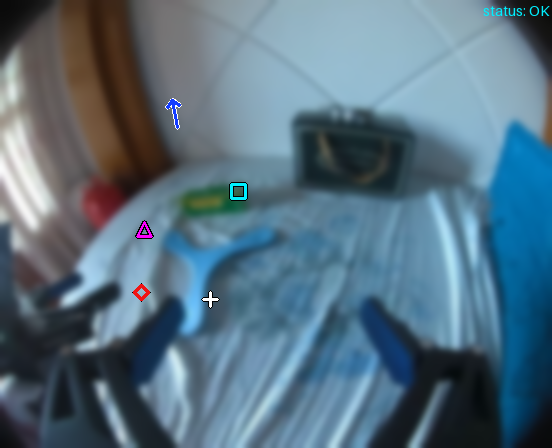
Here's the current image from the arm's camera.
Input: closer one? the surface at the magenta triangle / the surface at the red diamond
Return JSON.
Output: {"answer": "surface at the red diamond"}
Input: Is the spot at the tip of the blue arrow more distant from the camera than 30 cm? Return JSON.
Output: {"answer": true}
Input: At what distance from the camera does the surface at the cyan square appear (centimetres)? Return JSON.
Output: {"answer_cm": 46.4}
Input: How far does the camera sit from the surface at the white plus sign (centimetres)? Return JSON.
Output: {"answer_cm": 34.1}
